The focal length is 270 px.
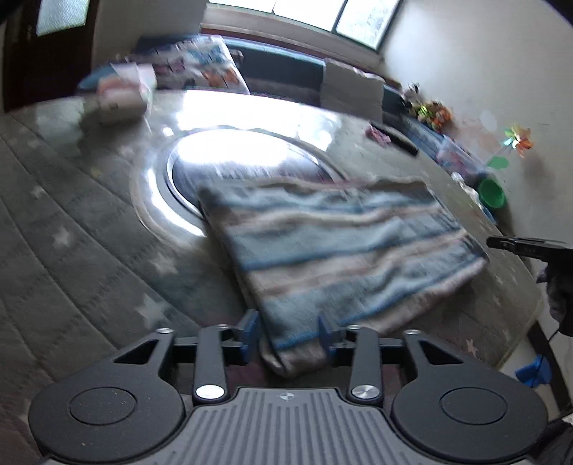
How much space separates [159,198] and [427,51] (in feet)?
9.754

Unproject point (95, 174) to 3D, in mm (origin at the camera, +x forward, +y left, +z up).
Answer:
(237, 223, 89)

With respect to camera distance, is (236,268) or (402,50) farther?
(402,50)

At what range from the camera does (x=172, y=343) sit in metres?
0.087

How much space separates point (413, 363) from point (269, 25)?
2757 mm

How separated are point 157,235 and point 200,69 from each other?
143.8 cm

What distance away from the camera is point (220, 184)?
0.807 feet

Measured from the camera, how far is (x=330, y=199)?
31.2 centimetres

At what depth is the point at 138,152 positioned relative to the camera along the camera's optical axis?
0.942 ft

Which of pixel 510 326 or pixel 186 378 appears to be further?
pixel 510 326

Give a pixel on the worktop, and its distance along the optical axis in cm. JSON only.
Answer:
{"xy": [72, 229], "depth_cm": 18.3}

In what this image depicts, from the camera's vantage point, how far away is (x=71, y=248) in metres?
0.172

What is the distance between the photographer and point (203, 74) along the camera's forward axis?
1.185m

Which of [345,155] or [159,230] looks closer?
[159,230]

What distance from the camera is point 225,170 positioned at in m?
0.317

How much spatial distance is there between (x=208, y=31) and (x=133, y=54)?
2.333 ft

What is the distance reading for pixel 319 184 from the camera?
1.084 feet

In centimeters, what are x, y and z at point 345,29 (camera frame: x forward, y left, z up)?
(210.9, -61.8, 244.7)
